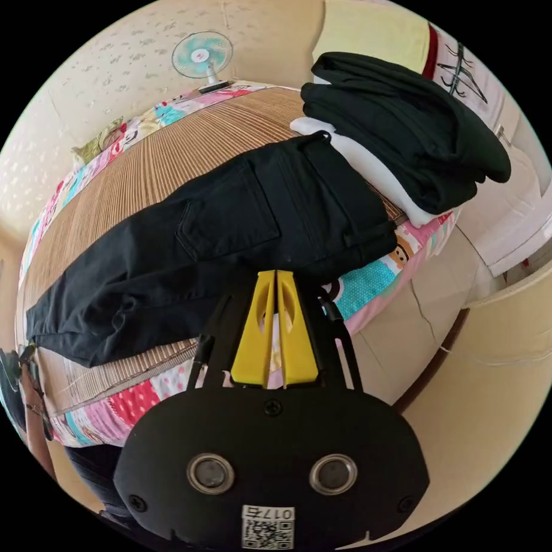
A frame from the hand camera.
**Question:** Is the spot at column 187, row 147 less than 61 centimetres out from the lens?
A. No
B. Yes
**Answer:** B

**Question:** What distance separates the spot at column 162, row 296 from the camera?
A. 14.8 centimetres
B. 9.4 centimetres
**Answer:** A

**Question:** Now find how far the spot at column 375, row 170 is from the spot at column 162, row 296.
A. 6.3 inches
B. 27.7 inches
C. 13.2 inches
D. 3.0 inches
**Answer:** C

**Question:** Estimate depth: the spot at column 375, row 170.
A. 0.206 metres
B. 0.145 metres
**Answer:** A

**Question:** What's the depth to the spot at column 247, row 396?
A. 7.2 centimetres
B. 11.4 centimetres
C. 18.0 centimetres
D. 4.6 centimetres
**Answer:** D

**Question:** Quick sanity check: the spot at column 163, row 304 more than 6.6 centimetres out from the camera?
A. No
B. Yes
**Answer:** B

